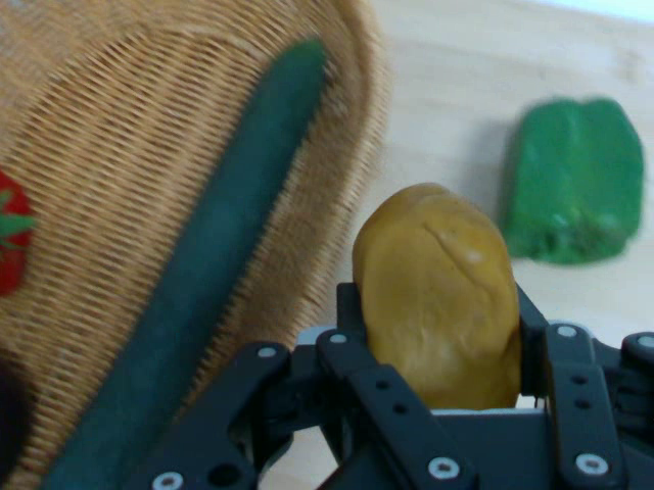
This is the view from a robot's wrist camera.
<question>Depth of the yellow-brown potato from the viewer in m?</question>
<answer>0.159 m</answer>
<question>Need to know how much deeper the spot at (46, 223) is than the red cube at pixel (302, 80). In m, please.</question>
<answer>There isn't a red cube in this view.</answer>
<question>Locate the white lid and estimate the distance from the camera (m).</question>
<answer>I'd need a view that shows the white lid, and this one doesn't.</answer>
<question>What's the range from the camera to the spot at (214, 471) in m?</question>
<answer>0.103 m</answer>
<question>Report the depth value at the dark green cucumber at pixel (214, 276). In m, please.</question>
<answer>0.303 m</answer>
